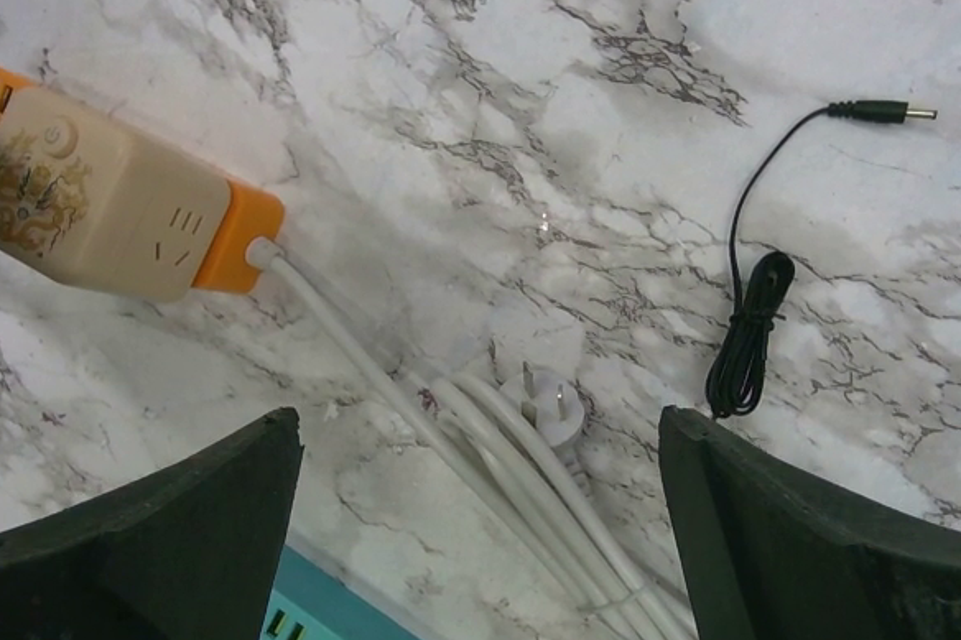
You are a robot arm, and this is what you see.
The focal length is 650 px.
**Question:** Along the gripper's pointing direction, would the white plug @ (x=548, y=402) lie beyond a 79 millimeters advance?
**Answer:** No.

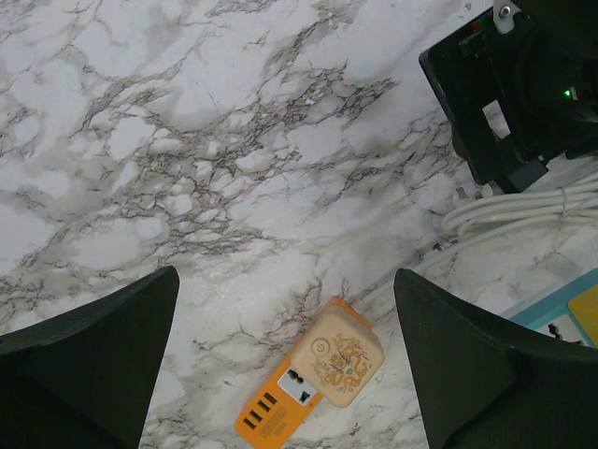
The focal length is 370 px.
**Question:** Along the gripper's pointing direction, would the orange power strip @ (x=287, y=398) lie beyond a 36 millimeters advance?
**Answer:** No.

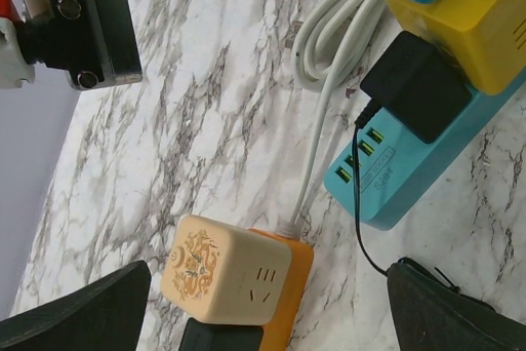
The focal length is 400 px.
**Question:** Along the gripper's pointing direction, would the cream cube socket @ (x=225, y=271) lie beyond a 70 millimeters advance?
**Answer:** No.

